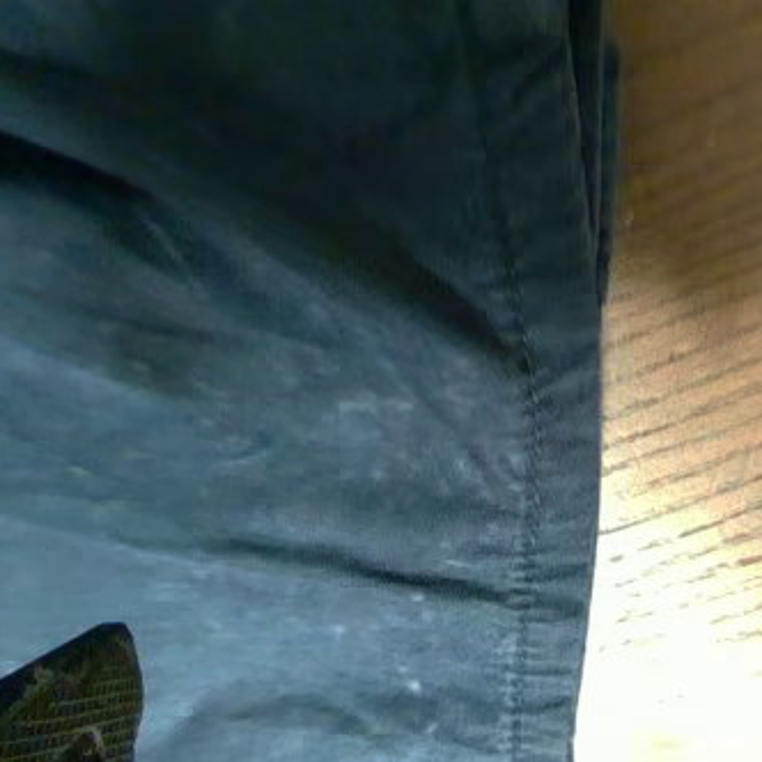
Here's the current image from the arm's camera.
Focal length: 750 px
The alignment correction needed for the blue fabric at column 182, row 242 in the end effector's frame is 0.047m left and 0.047m up.
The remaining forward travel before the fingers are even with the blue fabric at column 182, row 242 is 0.045m.
